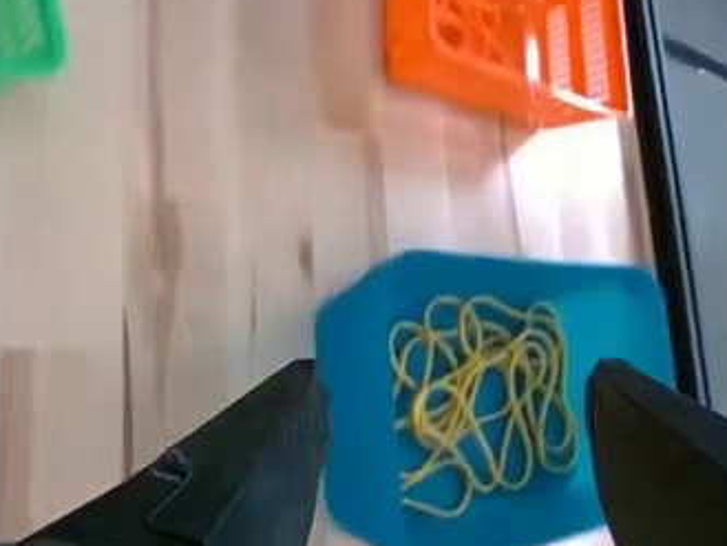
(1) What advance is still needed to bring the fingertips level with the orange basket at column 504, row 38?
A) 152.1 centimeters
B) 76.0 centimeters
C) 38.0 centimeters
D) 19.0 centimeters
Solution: C
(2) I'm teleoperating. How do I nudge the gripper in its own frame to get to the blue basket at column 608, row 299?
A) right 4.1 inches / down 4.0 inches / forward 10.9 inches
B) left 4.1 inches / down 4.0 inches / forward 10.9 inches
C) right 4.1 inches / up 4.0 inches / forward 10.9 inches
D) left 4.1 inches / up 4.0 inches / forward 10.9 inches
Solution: A
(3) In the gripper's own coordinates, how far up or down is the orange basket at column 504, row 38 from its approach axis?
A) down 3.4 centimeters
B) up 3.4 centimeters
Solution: B
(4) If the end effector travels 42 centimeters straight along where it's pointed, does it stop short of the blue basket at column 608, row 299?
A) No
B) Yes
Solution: A
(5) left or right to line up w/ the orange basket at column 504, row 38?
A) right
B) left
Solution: A
